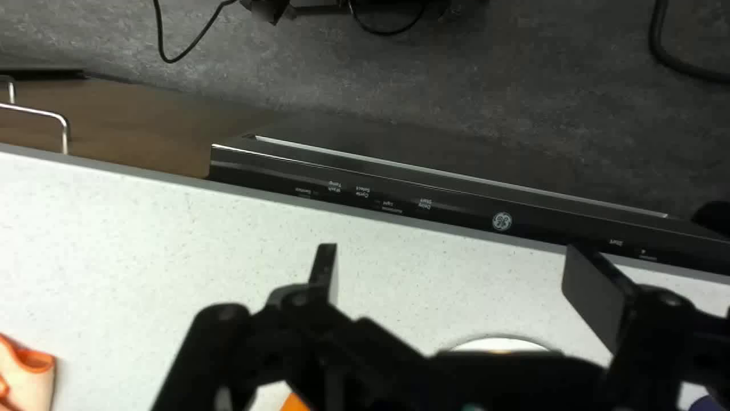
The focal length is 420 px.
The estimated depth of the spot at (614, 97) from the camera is 46.9 inches.
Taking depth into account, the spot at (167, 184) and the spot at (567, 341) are 16.4 inches apart.
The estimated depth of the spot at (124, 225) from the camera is 15.5 inches.
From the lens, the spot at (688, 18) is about 44.4 inches away.
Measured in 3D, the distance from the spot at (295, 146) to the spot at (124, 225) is 7.9 inches.
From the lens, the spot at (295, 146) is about 19.9 inches away.
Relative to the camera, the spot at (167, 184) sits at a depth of 15.1 inches.
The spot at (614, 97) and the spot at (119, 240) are 50.3 inches apart.
